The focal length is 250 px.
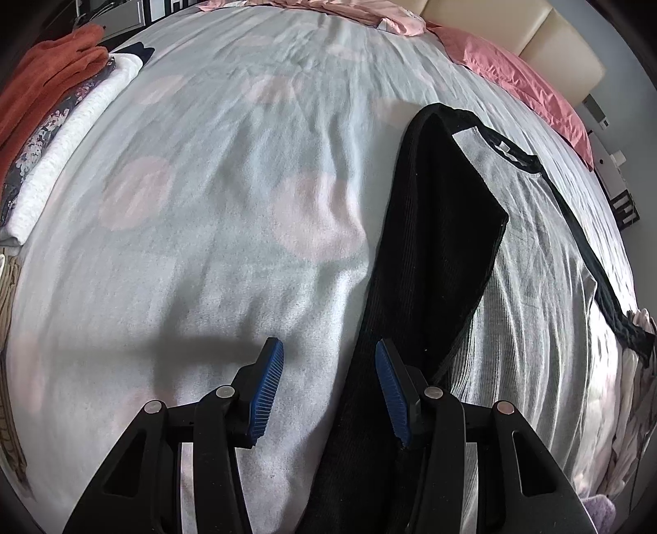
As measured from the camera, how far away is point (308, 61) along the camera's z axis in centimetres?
24.7

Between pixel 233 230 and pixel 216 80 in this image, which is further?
pixel 216 80

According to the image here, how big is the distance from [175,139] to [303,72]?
0.181 metres

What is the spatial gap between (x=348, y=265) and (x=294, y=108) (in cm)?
16.9

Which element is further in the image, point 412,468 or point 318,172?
point 318,172

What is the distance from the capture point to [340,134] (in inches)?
7.88

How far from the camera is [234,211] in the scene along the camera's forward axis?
6.08 inches

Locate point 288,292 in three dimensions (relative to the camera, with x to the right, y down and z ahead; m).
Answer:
(-0.023, 0.008, 0.144)

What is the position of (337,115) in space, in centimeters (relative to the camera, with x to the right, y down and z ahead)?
(0.8, -16.0, 21.1)

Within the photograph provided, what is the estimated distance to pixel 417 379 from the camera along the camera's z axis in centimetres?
8.4

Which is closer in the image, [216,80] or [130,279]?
[130,279]

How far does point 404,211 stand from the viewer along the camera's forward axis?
6.91 inches

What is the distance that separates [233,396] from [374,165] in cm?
19.5

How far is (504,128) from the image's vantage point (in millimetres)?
307

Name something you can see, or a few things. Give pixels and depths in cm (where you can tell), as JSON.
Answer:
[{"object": "pillow", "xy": [521, 82]}, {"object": "bed", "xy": [205, 206], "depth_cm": 15.1}, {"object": "black-sleeved shirt", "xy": [430, 247], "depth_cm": 16.6}]

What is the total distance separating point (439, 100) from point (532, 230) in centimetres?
22.7

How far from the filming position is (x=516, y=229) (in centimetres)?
21.7

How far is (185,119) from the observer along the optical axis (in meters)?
0.176
